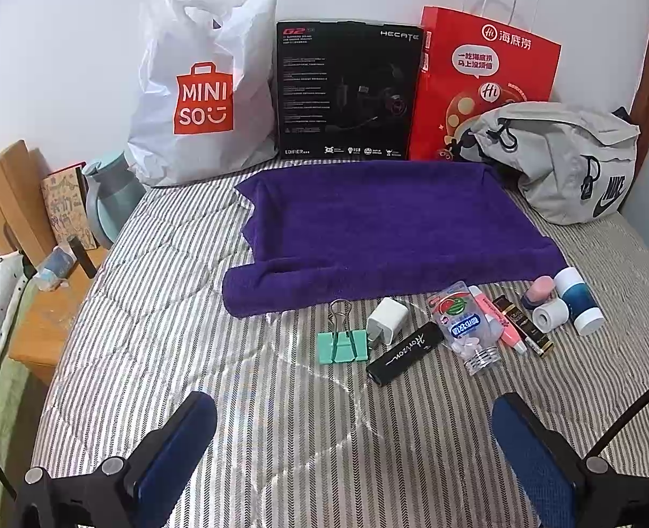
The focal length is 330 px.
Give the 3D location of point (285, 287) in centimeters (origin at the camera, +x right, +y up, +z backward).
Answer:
(-3.5, -2.0, -28.8)

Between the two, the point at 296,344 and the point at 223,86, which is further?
the point at 223,86

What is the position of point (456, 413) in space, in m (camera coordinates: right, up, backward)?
(0.105, -0.118, -0.228)

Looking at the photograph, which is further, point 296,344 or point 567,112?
point 567,112

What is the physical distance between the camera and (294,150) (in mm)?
521

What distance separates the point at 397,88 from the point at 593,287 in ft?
1.309

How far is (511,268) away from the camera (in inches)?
12.59

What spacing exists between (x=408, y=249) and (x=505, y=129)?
241 mm

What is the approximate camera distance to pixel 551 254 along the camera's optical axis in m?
0.317

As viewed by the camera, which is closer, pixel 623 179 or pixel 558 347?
pixel 558 347

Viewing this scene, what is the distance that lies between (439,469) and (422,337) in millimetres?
116

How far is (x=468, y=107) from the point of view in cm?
43.1

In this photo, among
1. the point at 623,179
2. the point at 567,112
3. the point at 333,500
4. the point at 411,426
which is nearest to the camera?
the point at 333,500

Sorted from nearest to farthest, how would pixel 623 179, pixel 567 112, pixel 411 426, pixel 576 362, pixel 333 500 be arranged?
pixel 333 500
pixel 411 426
pixel 576 362
pixel 567 112
pixel 623 179

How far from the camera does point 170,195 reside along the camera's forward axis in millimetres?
479

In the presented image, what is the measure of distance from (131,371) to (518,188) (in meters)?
0.573

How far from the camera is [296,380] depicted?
0.845 feet

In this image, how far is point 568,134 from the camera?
1.090 feet

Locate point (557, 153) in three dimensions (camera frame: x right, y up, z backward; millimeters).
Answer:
(318, 167, -358)

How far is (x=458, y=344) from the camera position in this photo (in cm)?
25.1

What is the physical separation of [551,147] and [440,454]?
0.423 m

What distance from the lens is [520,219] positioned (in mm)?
372

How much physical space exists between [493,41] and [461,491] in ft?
1.793
